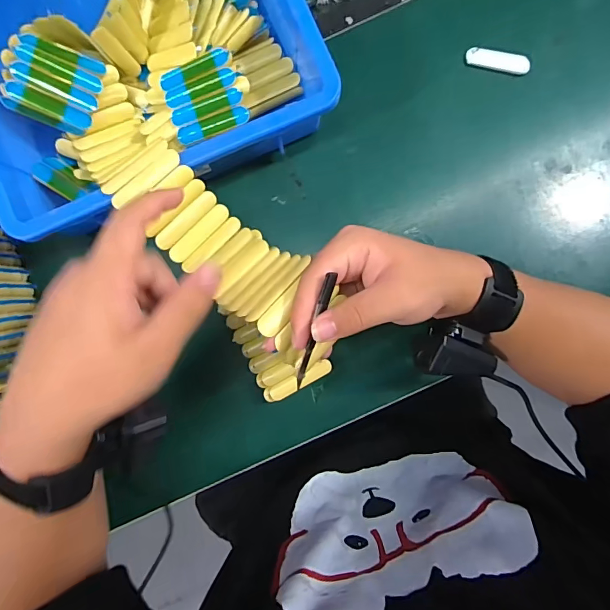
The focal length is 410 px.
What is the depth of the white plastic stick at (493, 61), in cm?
39.9
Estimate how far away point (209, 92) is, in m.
0.34
